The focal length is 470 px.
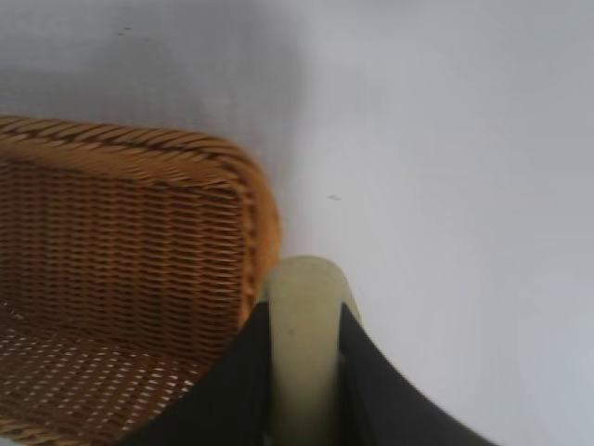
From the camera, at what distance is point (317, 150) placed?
29.5 centimetres

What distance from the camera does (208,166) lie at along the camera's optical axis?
22.3 centimetres

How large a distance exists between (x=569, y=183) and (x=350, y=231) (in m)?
0.123

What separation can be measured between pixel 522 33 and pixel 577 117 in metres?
0.054

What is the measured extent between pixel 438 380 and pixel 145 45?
0.286 meters

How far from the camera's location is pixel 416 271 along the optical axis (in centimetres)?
28.9

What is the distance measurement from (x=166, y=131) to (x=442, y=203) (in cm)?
15.9

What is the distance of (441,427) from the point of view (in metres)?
0.069

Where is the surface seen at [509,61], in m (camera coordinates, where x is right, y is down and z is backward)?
(0.112, -0.085, -0.264)

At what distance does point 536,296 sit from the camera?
27.4 cm

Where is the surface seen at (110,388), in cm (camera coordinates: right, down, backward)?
(-12.4, 11.0, -30.4)

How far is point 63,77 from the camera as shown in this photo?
1.099 ft

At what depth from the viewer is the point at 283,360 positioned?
0.093m

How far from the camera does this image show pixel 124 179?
1.062ft

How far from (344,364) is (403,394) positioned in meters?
0.013

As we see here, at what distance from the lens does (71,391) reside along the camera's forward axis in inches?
11.82

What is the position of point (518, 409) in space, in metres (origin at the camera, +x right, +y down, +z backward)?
(0.126, 0.115, -0.286)

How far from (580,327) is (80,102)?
0.349 metres
